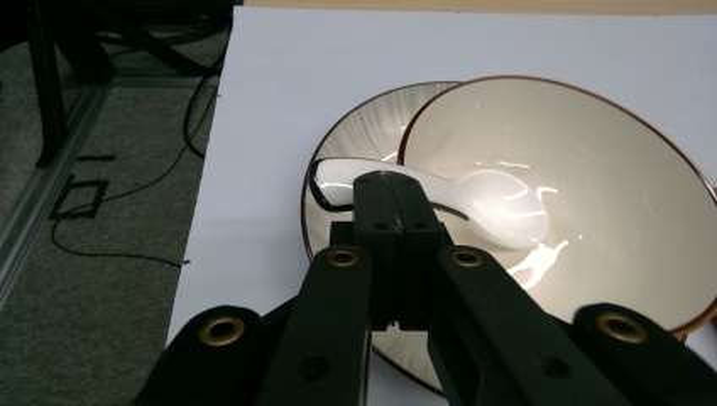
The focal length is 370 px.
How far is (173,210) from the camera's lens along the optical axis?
95.8cm

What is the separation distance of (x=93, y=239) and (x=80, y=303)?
0.16 meters

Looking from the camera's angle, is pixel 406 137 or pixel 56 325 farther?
pixel 56 325

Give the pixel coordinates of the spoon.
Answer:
[472,198]

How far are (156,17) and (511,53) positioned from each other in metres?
1.45

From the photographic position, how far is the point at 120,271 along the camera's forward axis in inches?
33.72

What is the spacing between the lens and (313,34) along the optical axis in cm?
30.1

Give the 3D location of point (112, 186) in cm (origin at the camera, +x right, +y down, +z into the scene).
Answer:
(-66.2, -4.4, 98.0)

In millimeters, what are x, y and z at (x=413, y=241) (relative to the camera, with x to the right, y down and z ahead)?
(12, 8, 82)

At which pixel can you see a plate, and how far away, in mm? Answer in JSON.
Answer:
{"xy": [361, 132], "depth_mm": 212}

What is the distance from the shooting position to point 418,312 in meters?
0.09

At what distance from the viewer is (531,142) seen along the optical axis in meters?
0.17

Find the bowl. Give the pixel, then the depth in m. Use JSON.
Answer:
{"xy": [591, 170], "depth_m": 0.164}

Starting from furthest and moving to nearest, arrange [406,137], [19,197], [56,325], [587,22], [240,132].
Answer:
1. [19,197]
2. [56,325]
3. [587,22]
4. [240,132]
5. [406,137]

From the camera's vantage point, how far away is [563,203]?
173 millimetres

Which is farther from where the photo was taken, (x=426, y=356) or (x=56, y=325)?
(x=56, y=325)

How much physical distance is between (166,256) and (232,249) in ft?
2.67

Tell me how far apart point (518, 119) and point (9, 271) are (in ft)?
3.66

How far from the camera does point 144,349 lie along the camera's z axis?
76.8cm

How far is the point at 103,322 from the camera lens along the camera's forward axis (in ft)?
2.60
